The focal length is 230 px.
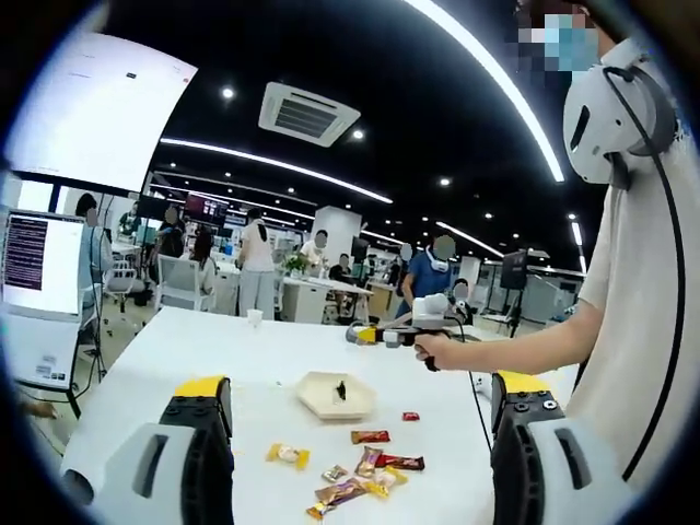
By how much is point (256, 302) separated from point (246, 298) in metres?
0.121

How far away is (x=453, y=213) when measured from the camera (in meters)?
4.658

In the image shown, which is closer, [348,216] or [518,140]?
[518,140]

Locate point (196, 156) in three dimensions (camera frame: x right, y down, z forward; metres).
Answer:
(-3.527, -2.477, 3.717)

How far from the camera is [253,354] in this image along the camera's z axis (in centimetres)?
68.6

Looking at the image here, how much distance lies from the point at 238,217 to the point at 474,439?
21.917 feet

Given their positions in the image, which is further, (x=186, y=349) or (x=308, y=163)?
(x=308, y=163)

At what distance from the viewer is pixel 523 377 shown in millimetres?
83

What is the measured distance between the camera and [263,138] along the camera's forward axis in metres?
2.918

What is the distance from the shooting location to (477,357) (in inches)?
14.46

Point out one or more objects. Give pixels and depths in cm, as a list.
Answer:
- white bench (219,350): 63.3 cm

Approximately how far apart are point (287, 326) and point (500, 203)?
4105 mm

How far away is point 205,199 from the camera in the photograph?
2351mm

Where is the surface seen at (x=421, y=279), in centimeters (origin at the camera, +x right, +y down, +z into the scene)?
(51.4, 7.6, 179.8)

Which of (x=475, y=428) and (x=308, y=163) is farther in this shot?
(x=308, y=163)

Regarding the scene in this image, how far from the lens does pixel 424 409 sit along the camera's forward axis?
55.0 centimetres

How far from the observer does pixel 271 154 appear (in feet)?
11.410

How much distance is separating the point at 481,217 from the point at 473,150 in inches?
92.68
